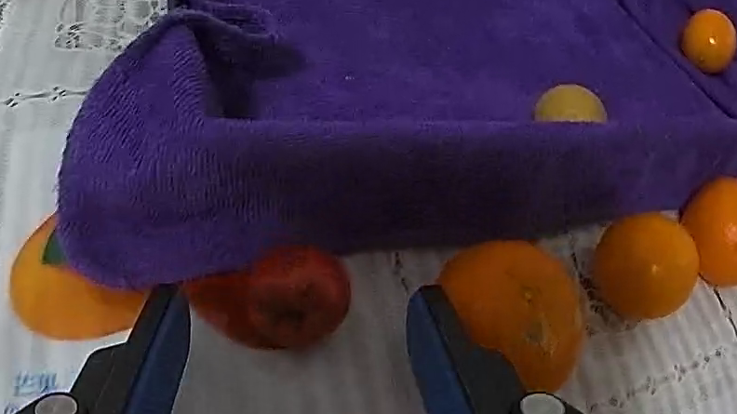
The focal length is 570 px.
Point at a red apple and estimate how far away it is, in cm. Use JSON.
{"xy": [286, 300], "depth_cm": 12.6}
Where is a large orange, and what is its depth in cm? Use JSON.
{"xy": [523, 318], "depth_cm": 11.4}
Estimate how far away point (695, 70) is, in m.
0.234
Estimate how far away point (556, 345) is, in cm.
11.2
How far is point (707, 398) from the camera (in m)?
0.136
